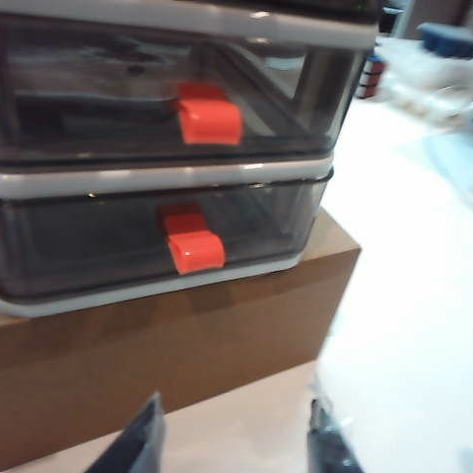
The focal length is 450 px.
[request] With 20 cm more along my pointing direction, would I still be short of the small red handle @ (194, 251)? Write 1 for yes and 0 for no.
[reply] 0
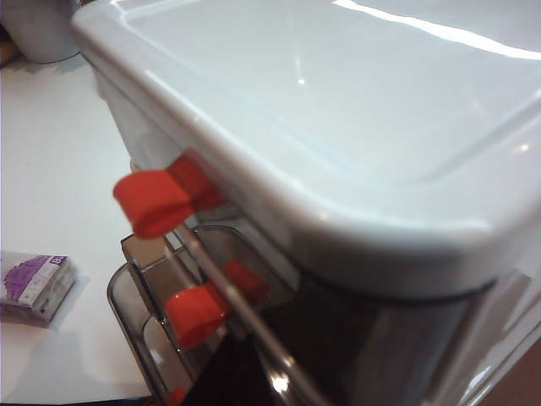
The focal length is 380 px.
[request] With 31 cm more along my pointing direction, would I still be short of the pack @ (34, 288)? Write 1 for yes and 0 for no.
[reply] 0
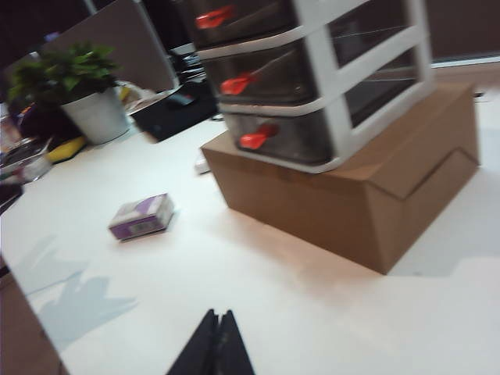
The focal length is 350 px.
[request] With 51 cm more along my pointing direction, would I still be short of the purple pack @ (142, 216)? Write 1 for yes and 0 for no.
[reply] 0
